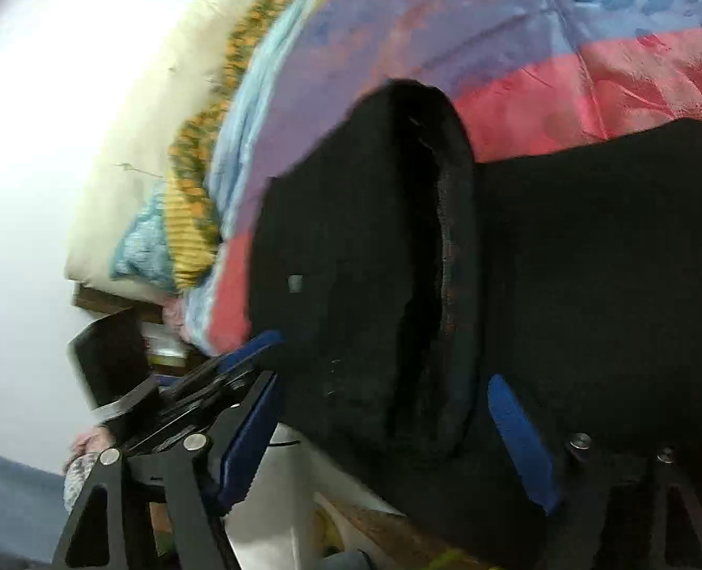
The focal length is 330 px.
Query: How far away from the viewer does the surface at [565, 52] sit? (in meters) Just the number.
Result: 0.118
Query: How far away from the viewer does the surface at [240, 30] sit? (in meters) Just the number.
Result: 0.908
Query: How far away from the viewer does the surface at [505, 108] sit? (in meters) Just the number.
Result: 0.150
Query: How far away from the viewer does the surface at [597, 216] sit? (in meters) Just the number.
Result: 0.089
